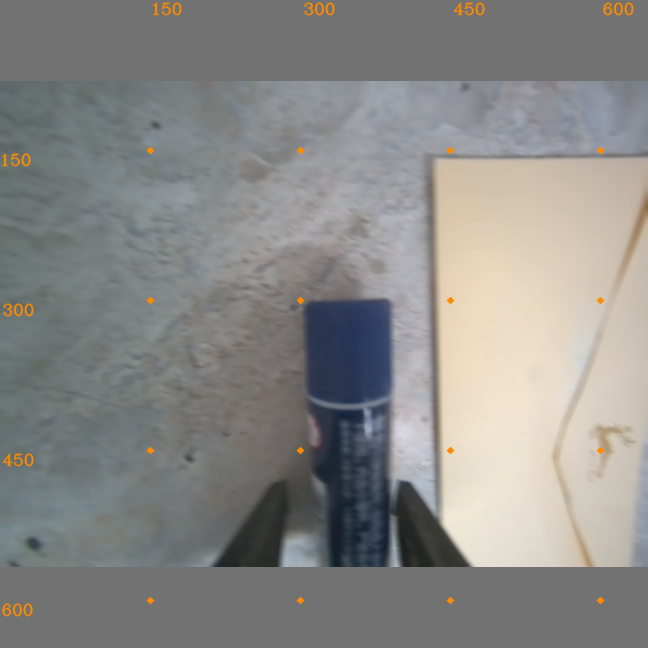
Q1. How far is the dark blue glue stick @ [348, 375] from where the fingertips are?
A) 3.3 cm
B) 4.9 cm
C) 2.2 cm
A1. B

